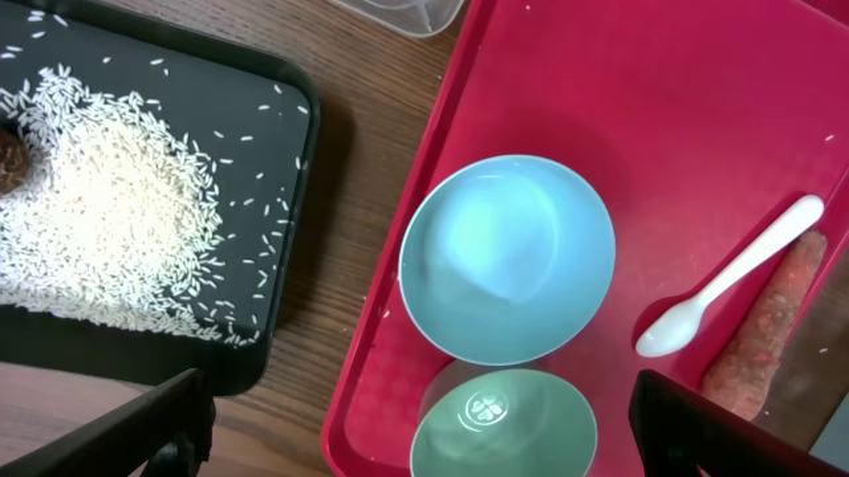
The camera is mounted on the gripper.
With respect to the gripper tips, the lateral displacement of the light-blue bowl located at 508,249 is 2 in to the right.
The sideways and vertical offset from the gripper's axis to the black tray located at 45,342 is 8 in to the left and 3 in down.
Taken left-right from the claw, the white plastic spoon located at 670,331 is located 7 in to the right.
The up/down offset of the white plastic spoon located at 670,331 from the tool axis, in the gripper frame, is 5 in down.
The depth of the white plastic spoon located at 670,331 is 12 in.
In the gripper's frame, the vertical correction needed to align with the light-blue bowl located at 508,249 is 2 in down.
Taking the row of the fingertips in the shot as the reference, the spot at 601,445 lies below it.
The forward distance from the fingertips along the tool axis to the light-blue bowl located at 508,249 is 7 in.
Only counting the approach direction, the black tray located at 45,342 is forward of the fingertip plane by 5 in.
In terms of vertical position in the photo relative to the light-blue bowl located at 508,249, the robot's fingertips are further down.
